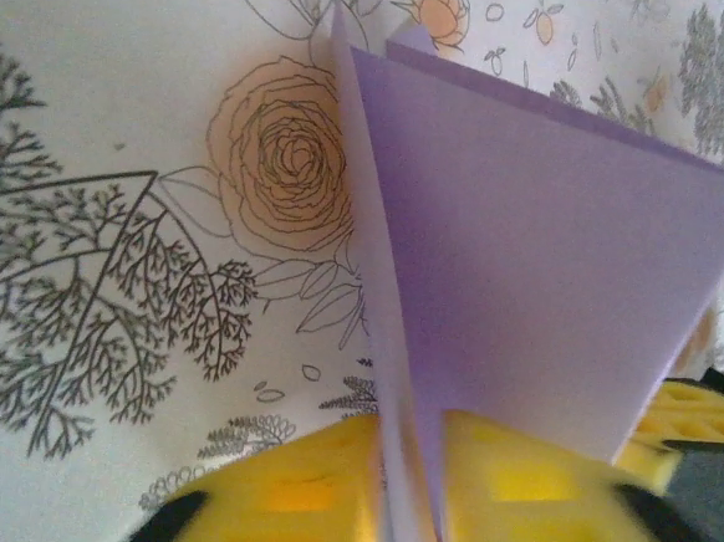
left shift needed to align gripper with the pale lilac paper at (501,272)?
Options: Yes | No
No
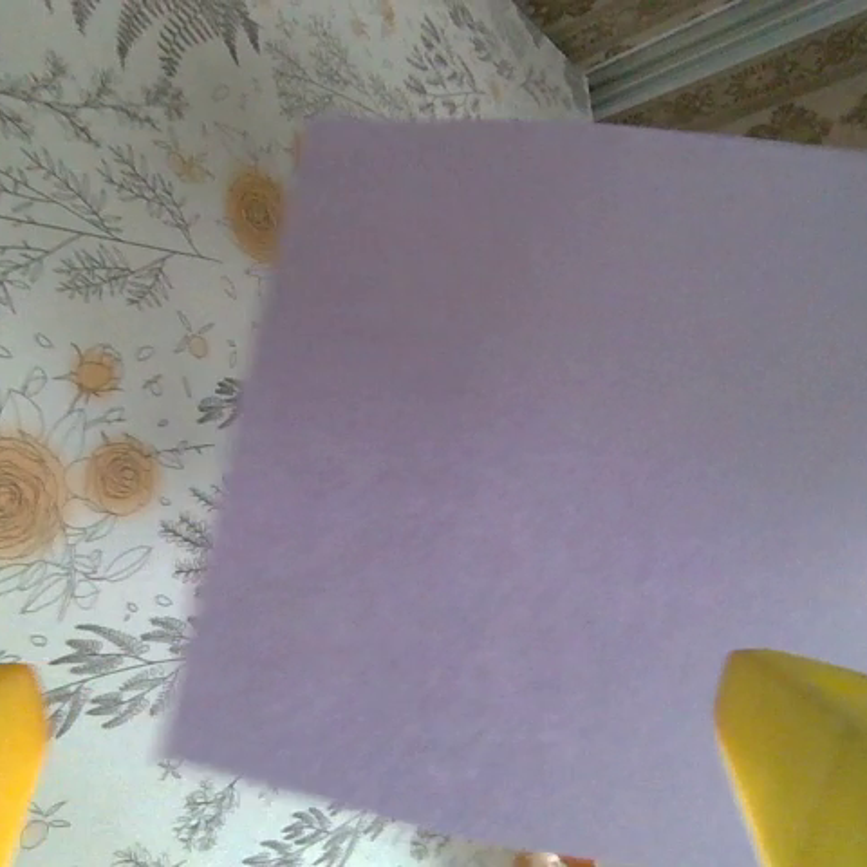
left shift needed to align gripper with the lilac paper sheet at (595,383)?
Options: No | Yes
No
